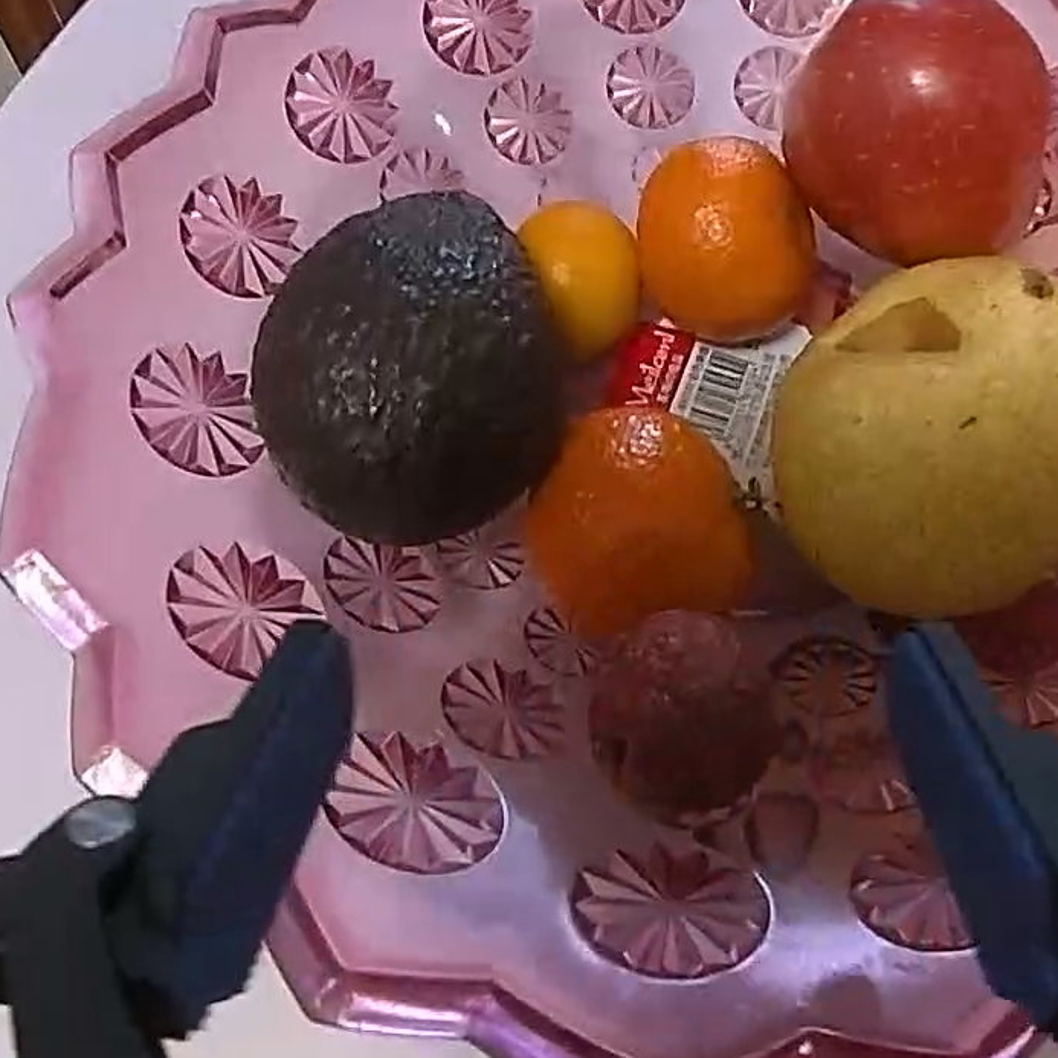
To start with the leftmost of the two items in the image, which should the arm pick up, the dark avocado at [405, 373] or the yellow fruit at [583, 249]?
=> the dark avocado
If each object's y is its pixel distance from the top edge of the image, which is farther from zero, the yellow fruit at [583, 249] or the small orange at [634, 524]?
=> the small orange
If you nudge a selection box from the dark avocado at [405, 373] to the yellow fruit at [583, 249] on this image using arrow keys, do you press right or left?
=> right
